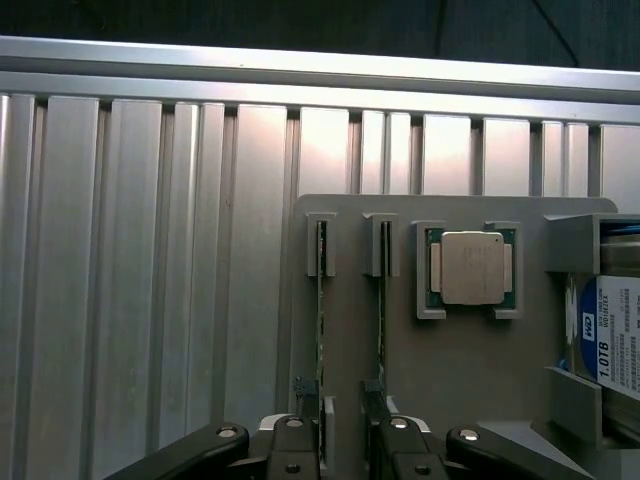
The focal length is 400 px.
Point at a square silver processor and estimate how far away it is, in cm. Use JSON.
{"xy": [472, 255], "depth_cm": 23.1}
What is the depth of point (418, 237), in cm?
23.4
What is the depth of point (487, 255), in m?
0.231
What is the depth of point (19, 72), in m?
0.247
